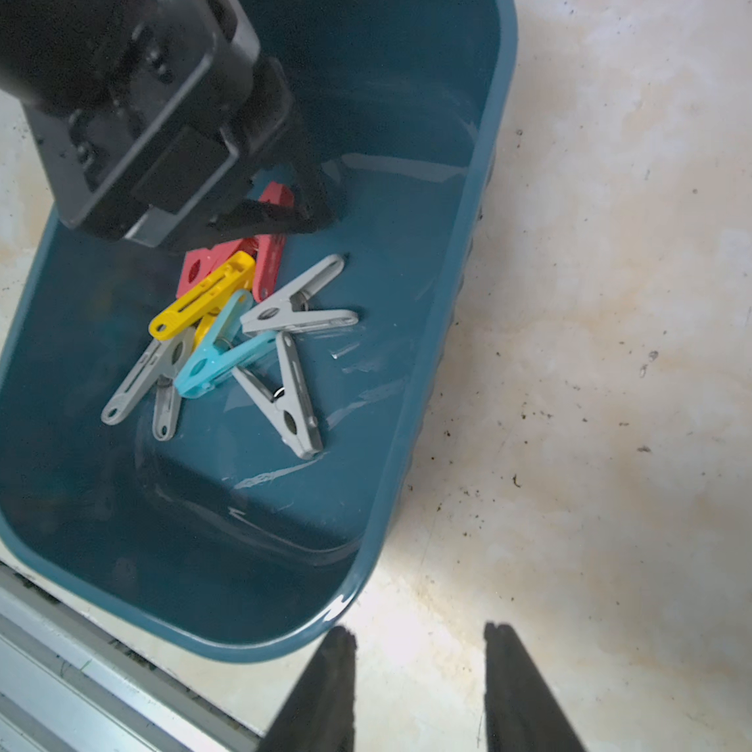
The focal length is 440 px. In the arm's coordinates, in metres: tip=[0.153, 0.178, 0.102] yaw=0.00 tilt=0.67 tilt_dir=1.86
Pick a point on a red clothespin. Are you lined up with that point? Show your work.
Red clothespin: pixel (267, 254)
Spot straight below the gripper: (476, 543)
Gap right in the picture ≈ -0.098 m
Gap up in the picture ≈ 0.123 m
Picture right, in the arm's axes = (cos(yaw), sin(yaw)) = (cos(0.00), sin(0.00)) = (1.000, 0.000)
Picture up, in the arm's axes = (-sin(yaw), cos(yaw)) = (0.000, 1.000)
Move = gap right × picture right + gap up × picture up = -0.098 × (1.000, 0.000) + 0.123 × (0.000, 1.000) = (-0.098, 0.123) m
New position = tip + move = (0.153, 0.178) + (-0.098, 0.123) = (0.055, 0.301) m
Length of the move = √((-0.098)² + 0.123²) = 0.157 m
Lined up (within 0.02 m)? 0.157 ≥ 0.02, so no
